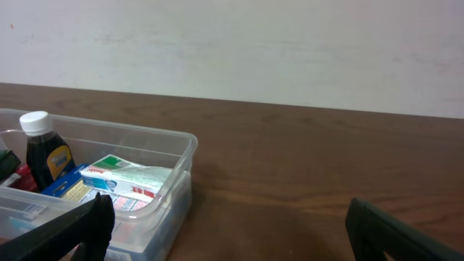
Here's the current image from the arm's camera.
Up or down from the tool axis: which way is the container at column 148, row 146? down
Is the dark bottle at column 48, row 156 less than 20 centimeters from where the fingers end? no
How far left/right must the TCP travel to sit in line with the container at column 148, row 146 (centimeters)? left 10.7 centimeters
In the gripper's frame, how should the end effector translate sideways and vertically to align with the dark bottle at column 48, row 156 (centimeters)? left 23.0 centimeters, then down 8.2 centimeters
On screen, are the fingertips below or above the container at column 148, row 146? below
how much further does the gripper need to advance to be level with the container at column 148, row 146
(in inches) 7.8 inches
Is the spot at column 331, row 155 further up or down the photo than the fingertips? up
